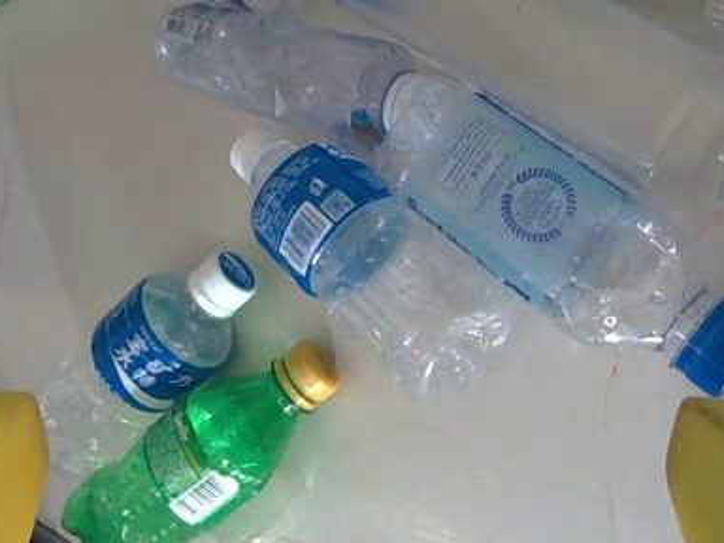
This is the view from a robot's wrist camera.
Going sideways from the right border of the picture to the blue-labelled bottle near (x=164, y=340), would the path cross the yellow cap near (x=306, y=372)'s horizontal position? Yes
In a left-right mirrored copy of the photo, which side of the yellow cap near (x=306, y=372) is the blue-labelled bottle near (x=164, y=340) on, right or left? Right
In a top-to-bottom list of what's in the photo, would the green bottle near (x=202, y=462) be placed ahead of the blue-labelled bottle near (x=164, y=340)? No
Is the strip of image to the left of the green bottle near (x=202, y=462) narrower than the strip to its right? Yes
